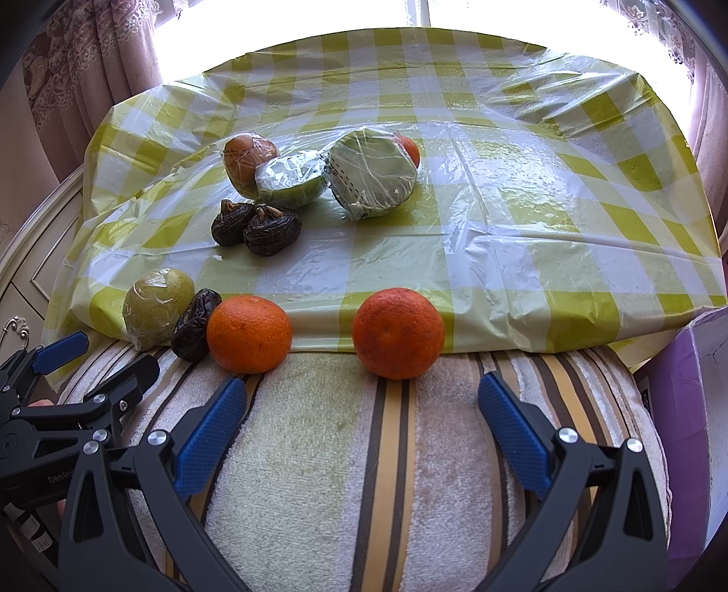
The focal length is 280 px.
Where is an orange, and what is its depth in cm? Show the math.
Pixel: (398, 331)
Edges: (358, 310), (437, 357)
Size in pixels = sqrt((437 - 358)^2 + (357 - 310)^2) = 92 px
Actual size: about 3.7 cm
Distance = focal length * actual size / size in pixels = 280 * 3.7 / 92 = 11.3 cm
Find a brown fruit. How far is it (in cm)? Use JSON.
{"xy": [244, 153], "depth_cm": 19.2}
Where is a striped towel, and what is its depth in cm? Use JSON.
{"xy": [350, 479], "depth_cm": 7.9}
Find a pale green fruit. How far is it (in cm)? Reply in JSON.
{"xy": [160, 294], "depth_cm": 14.4}
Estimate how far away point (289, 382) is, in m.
0.116
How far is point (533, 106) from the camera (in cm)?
31.1
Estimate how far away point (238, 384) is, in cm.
10.4
